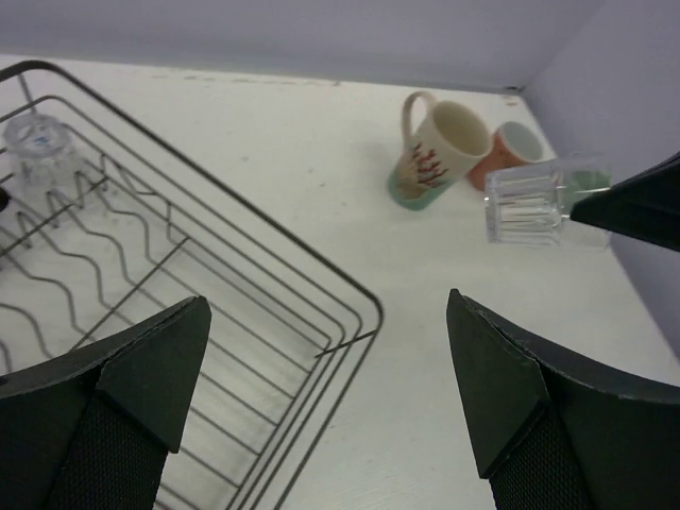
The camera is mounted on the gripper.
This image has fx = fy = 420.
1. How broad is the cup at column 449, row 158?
approximately 101 millimetres
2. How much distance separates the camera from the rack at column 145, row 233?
approximately 451 millimetres
